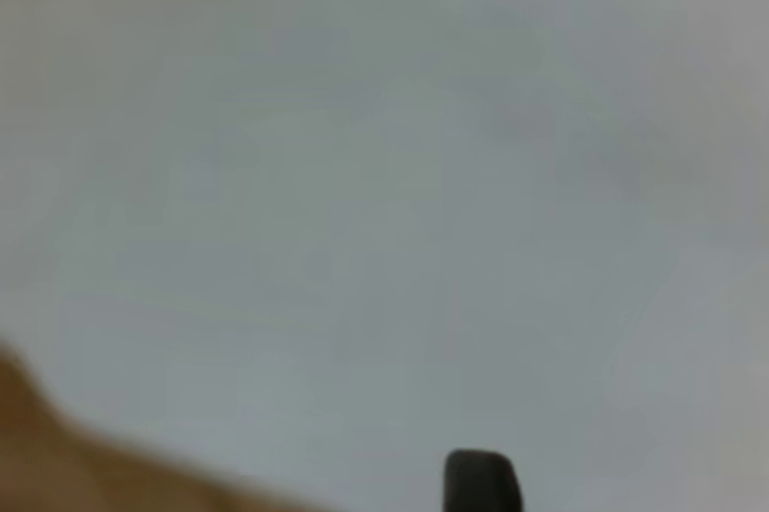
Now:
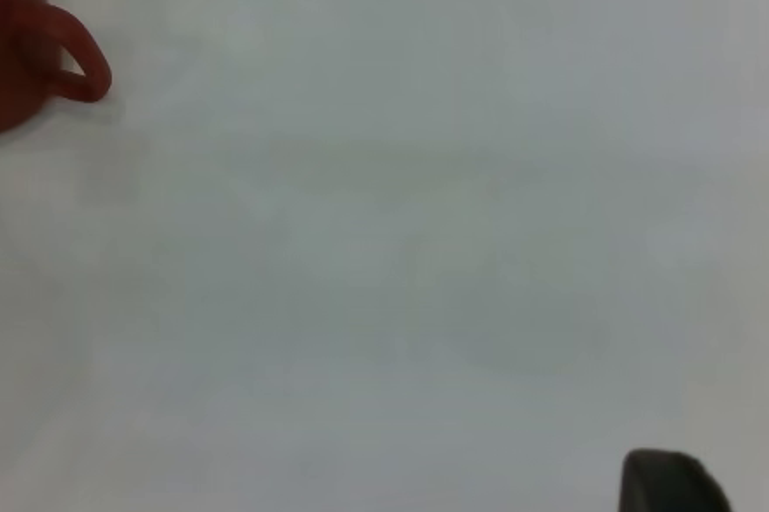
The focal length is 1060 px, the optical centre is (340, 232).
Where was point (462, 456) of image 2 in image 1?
[513, 360]
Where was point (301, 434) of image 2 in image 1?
[369, 306]
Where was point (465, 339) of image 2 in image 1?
[542, 251]
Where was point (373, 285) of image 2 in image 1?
[466, 179]
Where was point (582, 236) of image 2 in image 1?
[682, 174]
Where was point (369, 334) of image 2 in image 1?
[452, 226]
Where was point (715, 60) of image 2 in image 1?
out of view
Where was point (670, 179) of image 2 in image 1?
out of view
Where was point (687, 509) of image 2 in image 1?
on the gripper
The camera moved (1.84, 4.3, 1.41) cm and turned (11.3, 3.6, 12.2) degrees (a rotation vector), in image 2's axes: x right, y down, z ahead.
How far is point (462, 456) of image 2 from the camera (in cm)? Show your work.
Same point in image 1: (513, 360)
Lens distortion: small
Without the rotation = (513, 360) rotated by (-11.3, -3.6, -12.2) degrees = (498, 542)
Disparity in y = 542 - 456 = 86 px
Pixels from centre = 542 - 232 = 310 px
Depth = (focal length * move down - pixels from centre * move ahead) / disparity = (1060 * 4.3 - 310 * 1.41) / 86 = (4558 - 437.1) / 86 = 4120.9 / 86 = 47.9 cm
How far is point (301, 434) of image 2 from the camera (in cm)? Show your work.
Same point in image 1: (369, 306)
Lens distortion: small
Without the rotation = (369, 306) rotated by (-11.3, -3.6, -12.2) degrees = (341, 519)
Disparity in y = 519 - 434 = 85 px
Pixels from centre = 519 - 232 = 287 px
Depth = (focal length * move down - pixels from centre * move ahead) / disparity = (1060 * 4.3 - 287 * 1.41) / 85 = (4558 - 404.67) / 85 = 4153.33 / 85 = 48.9 cm
